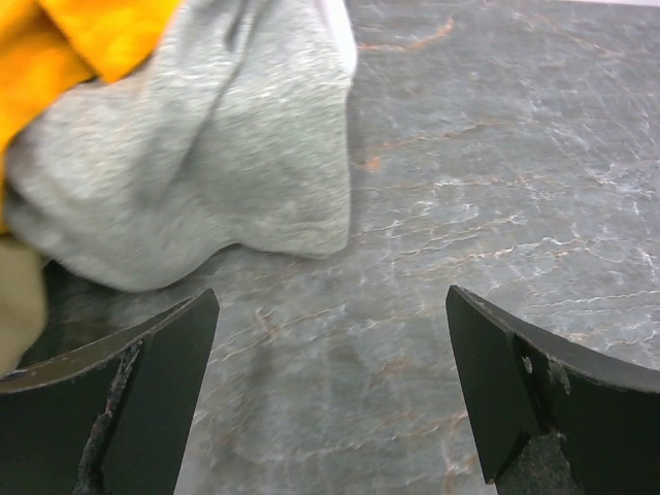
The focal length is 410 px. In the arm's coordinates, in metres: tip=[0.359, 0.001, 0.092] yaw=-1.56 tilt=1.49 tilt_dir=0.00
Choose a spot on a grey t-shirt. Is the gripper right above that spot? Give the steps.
Grey t-shirt: pixel (213, 150)
Where the gripper would land: (328, 370)
Offset right in the image ≈ -0.049 m
Offset up in the image ≈ 0.060 m
Image right, in the arm's axes = (cos(yaw), sin(yaw)) = (cos(-1.56), sin(-1.56)) = (0.011, -1.000)
Image up, in the arm's axes = (-sin(yaw), cos(yaw)) = (1.000, 0.011)
Move = offset right × image right + offset up × image up = -0.049 × (0.011, -1.000) + 0.060 × (1.000, 0.011) = (0.059, 0.050) m
New position = tip + move = (0.359, 0.001) + (0.059, 0.050) = (0.418, 0.051) m
Distance to move = √(0.059² + 0.050²) = 0.077 m
Lined up (within 0.02 m)? 0.077 ≥ 0.02, so no
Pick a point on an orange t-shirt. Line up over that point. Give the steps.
Orange t-shirt: pixel (58, 43)
Where the gripper would land: (328, 370)
Offset right in the image ≈ -0.109 m
Offset up in the image ≈ 0.088 m
Image right, in the arm's axes = (cos(yaw), sin(yaw)) = (cos(-1.56), sin(-1.56)) = (0.011, -1.000)
Image up, in the arm's axes = (-sin(yaw), cos(yaw)) = (1.000, 0.011)
Move = offset right × image right + offset up × image up = -0.109 × (0.011, -1.000) + 0.088 × (1.000, 0.011) = (0.087, 0.110) m
New position = tip + move = (0.359, 0.001) + (0.087, 0.110) = (0.446, 0.111) m
Distance to move = √(0.087² + 0.110²) = 0.140 m
Already lined up (within 0.02 m)? 0.140 ≥ 0.02, so no
